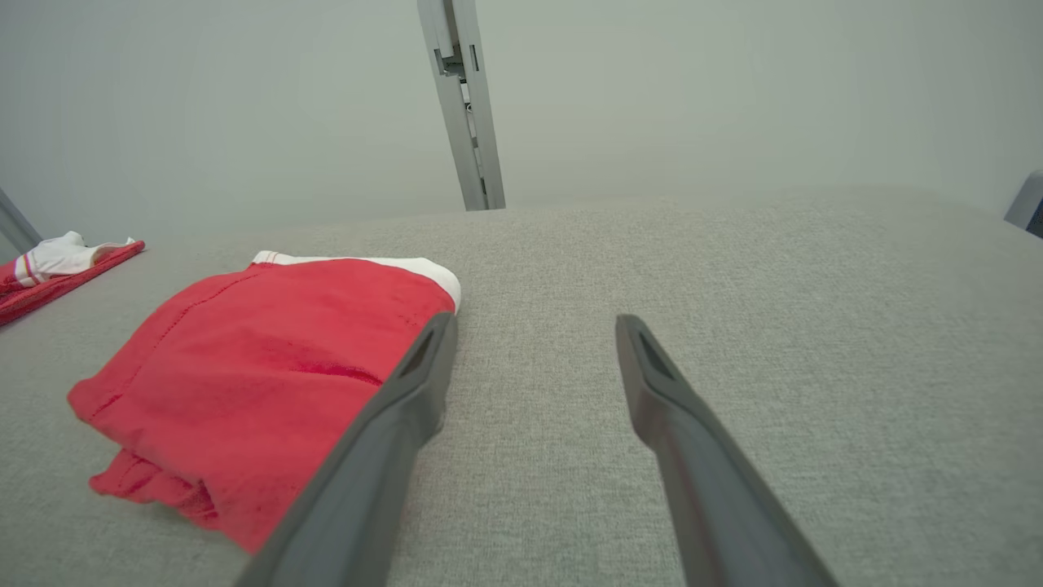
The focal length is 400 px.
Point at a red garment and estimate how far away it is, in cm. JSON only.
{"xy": [226, 398], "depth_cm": 15.8}
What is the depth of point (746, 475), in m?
0.06
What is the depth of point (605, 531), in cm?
16.0
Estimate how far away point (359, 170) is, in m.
0.72
